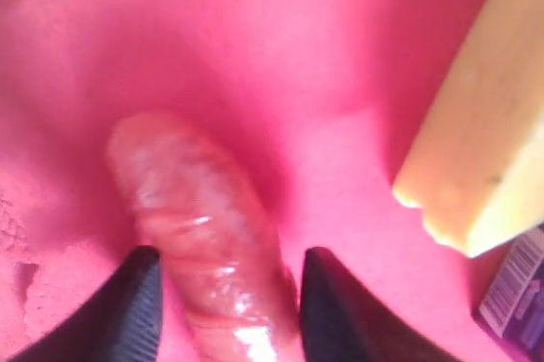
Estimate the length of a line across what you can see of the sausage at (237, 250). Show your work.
True span ≈ 2.8 cm
Edge pixels: (170, 279), (277, 234)
Span in the image = sqrt((277 - 170)^2 + (279 - 234)^2) = 116 px
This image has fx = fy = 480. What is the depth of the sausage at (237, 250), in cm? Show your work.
Depth = focal length * true span / span in the image = 480 * 2.8 / 116 = 11.6 cm
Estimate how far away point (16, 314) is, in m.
0.128
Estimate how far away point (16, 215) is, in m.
0.119
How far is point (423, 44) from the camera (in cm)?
11.9
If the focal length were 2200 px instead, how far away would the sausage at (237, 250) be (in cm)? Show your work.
Depth = focal length * true span / span in the image = 2200 * 2.8 / 116 = 53.1 cm
